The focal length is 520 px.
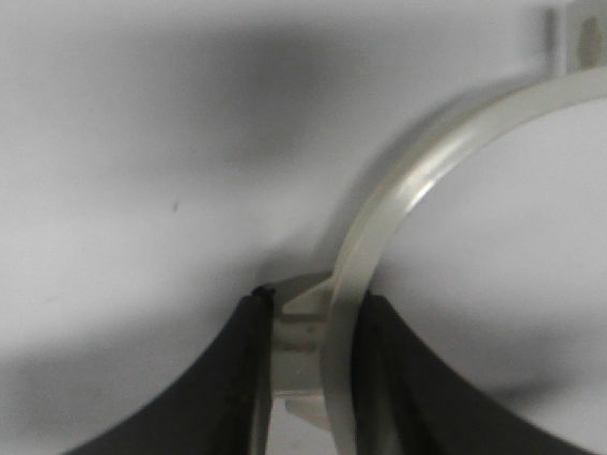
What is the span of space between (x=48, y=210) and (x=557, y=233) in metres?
0.125

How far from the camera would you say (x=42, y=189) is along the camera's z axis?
0.376ft

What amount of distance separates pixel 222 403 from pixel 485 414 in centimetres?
3.7

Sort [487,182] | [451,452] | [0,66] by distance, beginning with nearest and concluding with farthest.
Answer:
[451,452], [0,66], [487,182]

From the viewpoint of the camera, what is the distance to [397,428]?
3.11 inches

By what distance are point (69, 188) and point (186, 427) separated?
0.067 meters

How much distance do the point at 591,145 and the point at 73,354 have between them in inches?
5.40

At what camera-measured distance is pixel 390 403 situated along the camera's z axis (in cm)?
8.3

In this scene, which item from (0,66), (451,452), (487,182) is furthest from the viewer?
(487,182)

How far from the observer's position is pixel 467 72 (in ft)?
0.409

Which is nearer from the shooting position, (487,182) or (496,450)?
(496,450)

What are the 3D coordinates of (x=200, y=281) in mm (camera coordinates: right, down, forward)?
(-24, 13, 124)

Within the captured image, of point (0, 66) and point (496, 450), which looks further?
point (0, 66)

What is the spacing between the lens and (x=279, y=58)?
11.8 cm

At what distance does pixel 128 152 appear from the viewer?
11.6cm

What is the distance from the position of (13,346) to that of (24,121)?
5.0 centimetres

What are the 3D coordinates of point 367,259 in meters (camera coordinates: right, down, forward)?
(0.014, 0.007, 0.114)

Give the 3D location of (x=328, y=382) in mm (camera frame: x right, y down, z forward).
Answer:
(6, 35, 119)

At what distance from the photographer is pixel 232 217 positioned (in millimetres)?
123

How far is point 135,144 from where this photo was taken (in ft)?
0.381

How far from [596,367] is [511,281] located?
3.8 centimetres

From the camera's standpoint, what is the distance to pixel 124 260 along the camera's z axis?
4.74 inches
